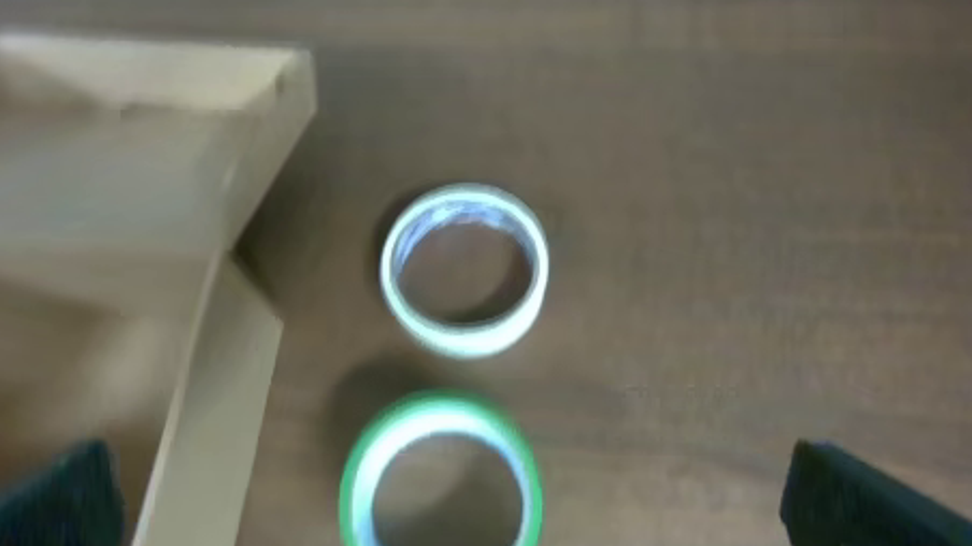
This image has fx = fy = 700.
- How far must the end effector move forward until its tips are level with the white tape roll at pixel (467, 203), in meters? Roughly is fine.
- 0.30 m
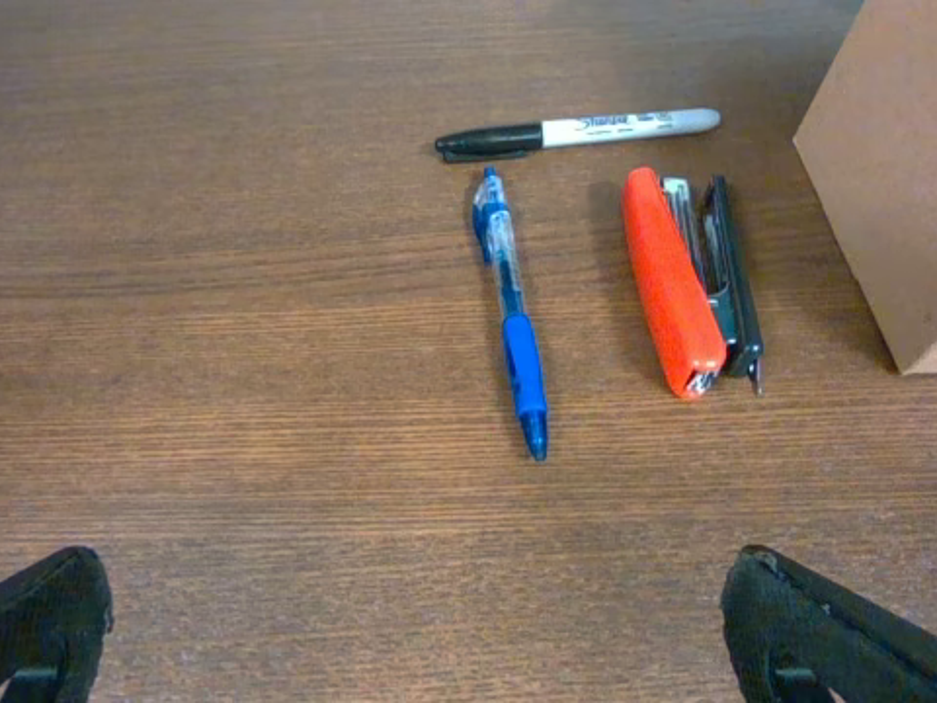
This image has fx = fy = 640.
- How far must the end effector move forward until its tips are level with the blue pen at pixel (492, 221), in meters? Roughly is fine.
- 0.20 m
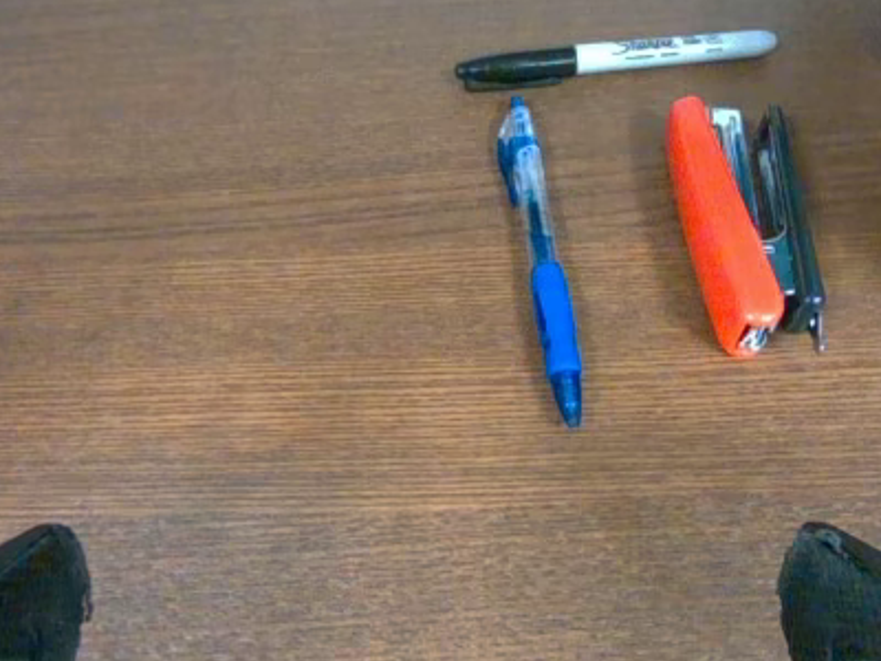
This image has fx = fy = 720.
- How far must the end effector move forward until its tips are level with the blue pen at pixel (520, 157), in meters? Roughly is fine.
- 0.20 m
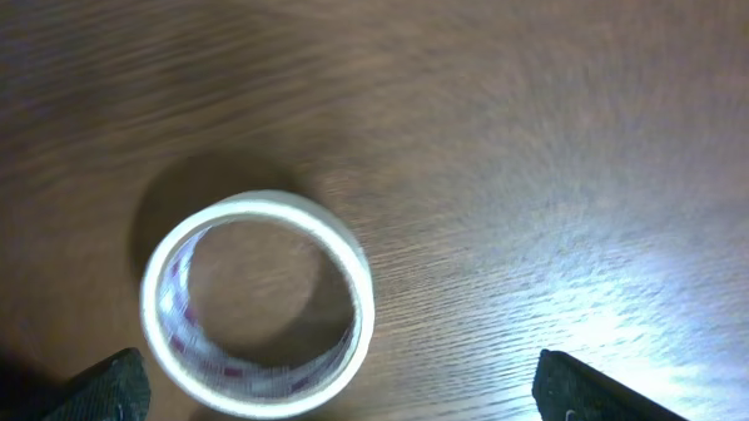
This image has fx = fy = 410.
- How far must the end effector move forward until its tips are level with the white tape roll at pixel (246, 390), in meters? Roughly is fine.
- 0.06 m
